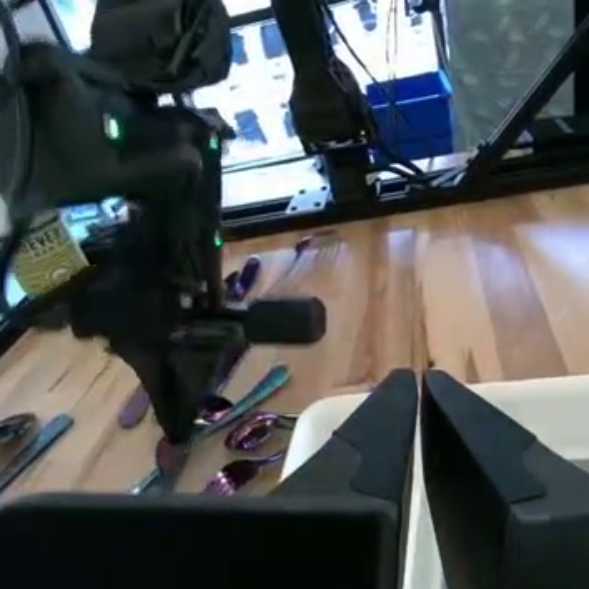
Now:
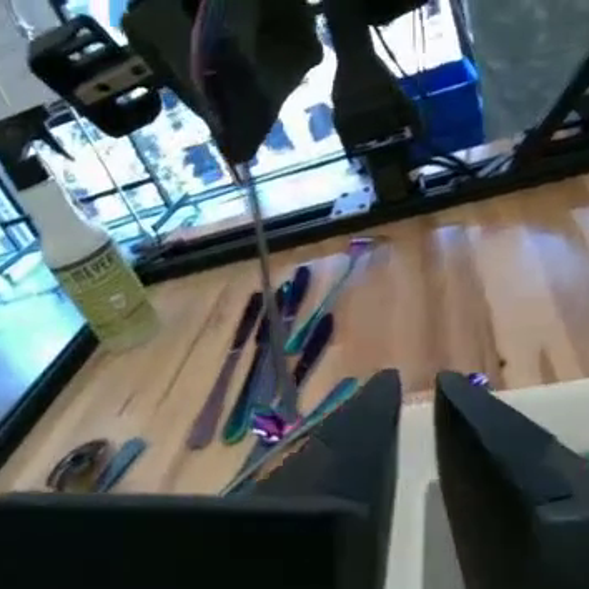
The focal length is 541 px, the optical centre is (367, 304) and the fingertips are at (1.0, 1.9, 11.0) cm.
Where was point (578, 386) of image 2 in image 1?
[498, 388]
